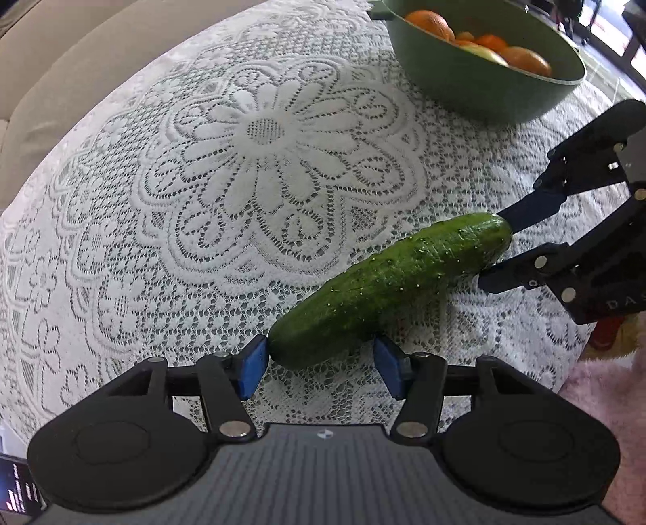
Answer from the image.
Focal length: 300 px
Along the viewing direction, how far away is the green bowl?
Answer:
About 16.7 cm
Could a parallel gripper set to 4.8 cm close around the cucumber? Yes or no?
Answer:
Yes
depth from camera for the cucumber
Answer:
About 13.2 cm
